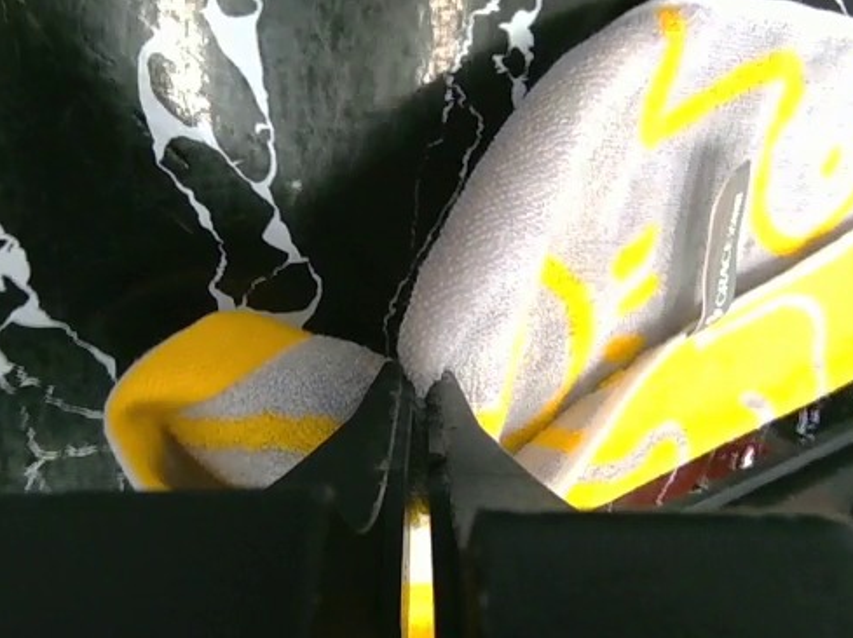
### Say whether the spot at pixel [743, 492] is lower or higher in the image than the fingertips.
In the image, the spot at pixel [743, 492] appears lower than the fingertips.

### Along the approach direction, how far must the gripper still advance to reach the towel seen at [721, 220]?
8.0 cm forward.

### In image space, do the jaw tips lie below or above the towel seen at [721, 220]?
In the 2D image, the jaw tips are below the towel seen at [721, 220].

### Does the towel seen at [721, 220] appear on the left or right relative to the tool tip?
It's right for the towel seen at [721, 220].

